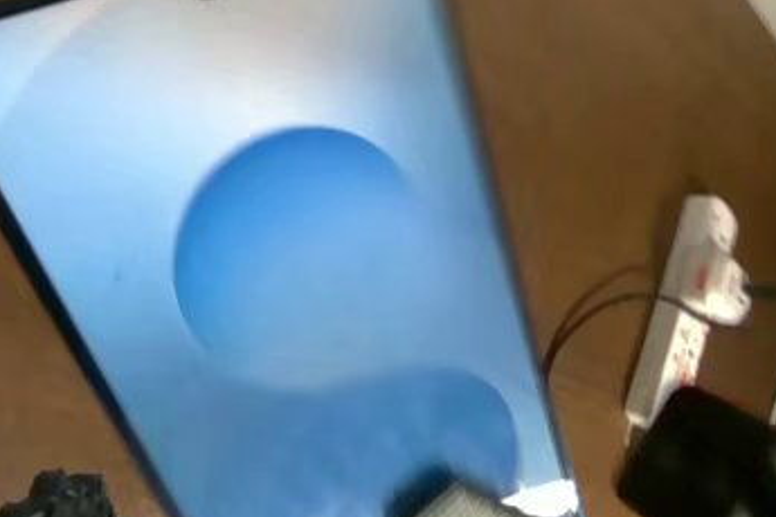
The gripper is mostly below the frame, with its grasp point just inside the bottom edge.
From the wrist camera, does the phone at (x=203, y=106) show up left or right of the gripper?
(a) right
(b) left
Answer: (b) left
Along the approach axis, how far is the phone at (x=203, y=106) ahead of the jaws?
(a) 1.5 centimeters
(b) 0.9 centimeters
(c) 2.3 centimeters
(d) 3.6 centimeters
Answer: (d) 3.6 centimeters
